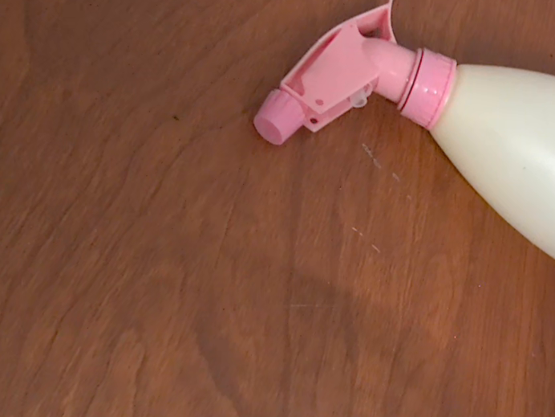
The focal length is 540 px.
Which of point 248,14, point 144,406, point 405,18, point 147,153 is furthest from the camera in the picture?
point 405,18

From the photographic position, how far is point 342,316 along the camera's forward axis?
0.231 m

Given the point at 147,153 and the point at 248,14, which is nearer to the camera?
the point at 147,153

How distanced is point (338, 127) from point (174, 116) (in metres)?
0.068

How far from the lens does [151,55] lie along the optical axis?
22.8 cm

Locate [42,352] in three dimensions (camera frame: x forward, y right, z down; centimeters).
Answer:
(19.3, -6.9, 4.3)

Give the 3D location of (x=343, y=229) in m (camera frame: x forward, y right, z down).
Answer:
(0.240, 0.030, 0.009)

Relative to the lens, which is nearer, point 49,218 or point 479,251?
point 49,218

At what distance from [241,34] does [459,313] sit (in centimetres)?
15.2

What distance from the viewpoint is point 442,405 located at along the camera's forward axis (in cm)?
23.8

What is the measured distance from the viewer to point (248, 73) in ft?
0.789

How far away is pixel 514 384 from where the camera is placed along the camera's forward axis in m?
0.256

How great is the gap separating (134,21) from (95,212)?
0.225ft

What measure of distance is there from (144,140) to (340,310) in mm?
95

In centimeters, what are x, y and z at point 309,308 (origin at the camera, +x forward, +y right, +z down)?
(22.7, 1.5, 3.9)

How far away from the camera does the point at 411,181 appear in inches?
10.21

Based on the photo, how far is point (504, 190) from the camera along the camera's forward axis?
0.773ft

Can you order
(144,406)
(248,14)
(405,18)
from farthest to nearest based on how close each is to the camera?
(405,18)
(248,14)
(144,406)

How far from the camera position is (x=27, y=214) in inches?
7.94

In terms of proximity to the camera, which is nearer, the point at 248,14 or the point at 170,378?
the point at 170,378

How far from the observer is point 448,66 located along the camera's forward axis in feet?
0.776

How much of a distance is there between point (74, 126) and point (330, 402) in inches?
5.17

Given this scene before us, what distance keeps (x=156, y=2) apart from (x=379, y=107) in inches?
3.86
